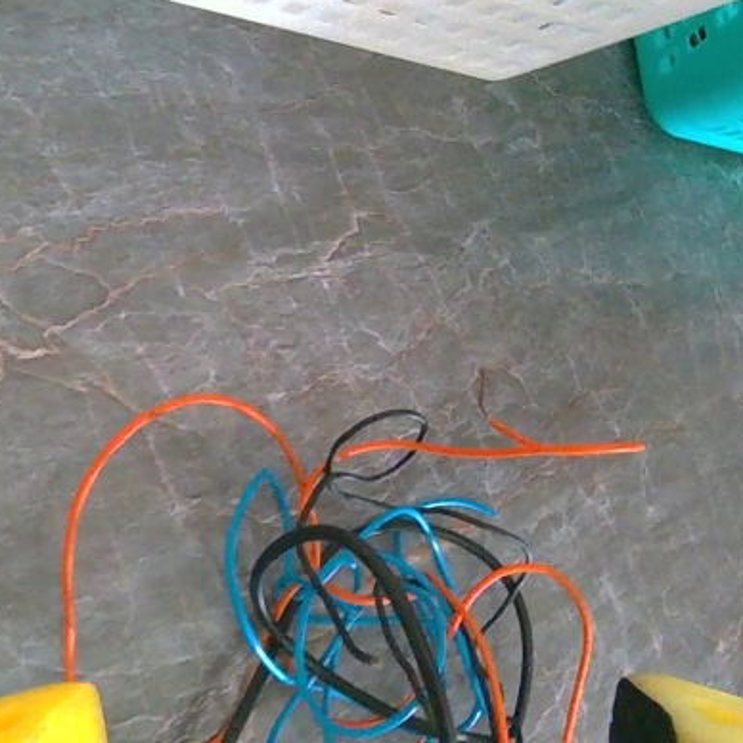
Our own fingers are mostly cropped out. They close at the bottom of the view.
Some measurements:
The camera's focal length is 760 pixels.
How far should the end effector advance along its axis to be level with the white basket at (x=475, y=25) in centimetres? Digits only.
15.8
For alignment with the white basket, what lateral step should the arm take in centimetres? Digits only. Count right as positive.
+3.1
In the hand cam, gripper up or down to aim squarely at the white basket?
up
